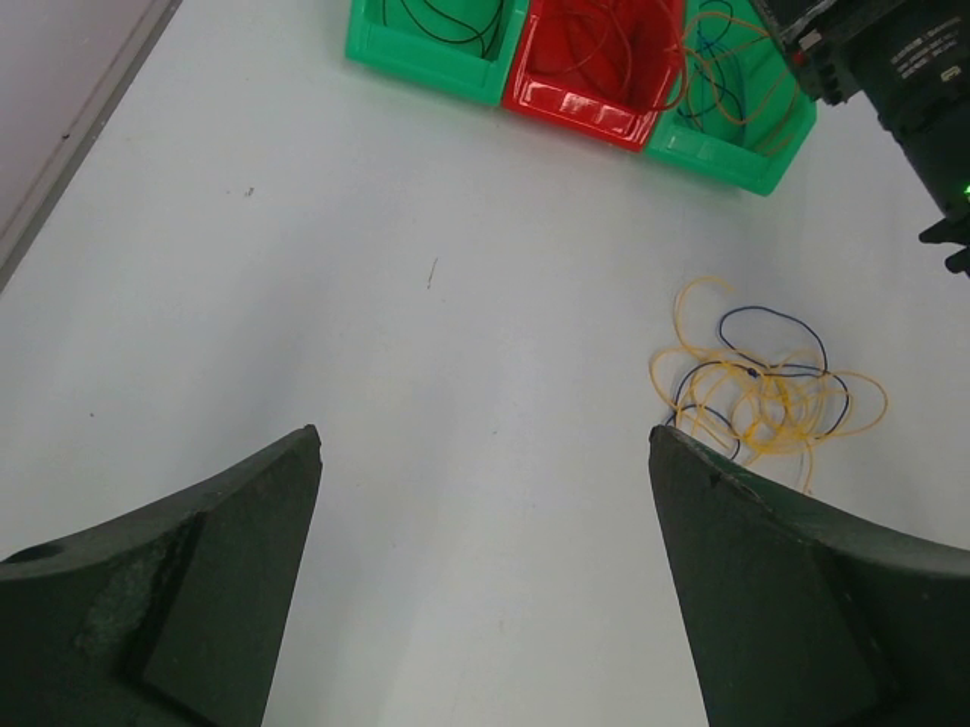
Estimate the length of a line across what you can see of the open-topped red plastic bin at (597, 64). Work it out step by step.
Actual size ≈ 12.5 cm
Edge pixels: (521, 35), (678, 81)
Size in the image = √((678 − 521)² + (81 − 35)²) = 164 px
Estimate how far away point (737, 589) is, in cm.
9.7
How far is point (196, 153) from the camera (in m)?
0.411
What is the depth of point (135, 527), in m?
0.084
